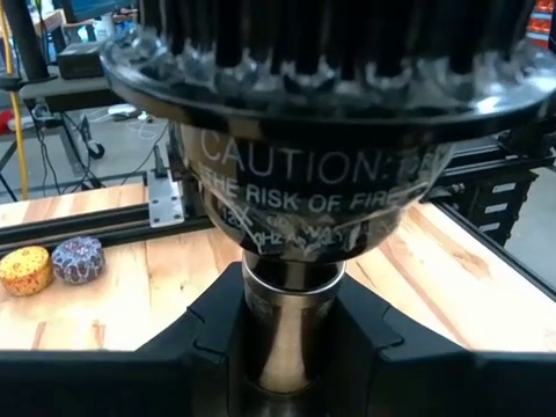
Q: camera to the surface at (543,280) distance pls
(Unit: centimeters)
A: Looks like 39.4 cm.
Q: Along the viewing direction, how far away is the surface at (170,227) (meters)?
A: 0.424 m, roughly.
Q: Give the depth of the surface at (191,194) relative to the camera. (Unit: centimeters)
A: Close to 43.2 cm.
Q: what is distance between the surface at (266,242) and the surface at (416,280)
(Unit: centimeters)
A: It comes to 36.3 cm.
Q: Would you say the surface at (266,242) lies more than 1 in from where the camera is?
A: yes
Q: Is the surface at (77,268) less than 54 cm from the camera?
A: yes
